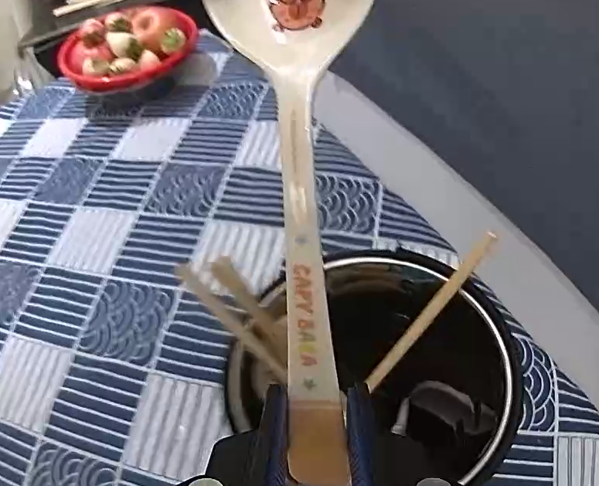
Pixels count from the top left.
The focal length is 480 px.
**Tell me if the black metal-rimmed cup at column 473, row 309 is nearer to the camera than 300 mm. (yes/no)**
Yes.

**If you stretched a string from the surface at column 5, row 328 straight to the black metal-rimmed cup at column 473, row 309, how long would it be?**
It's about 381 mm.

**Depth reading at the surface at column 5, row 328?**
It's 360 mm away.

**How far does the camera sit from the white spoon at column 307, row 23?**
About 109 mm from the camera.

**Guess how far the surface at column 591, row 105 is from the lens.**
262 mm, roughly.

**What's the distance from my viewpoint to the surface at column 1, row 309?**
I'd say 374 mm.

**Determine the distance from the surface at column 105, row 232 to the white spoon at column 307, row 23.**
About 368 mm apart.

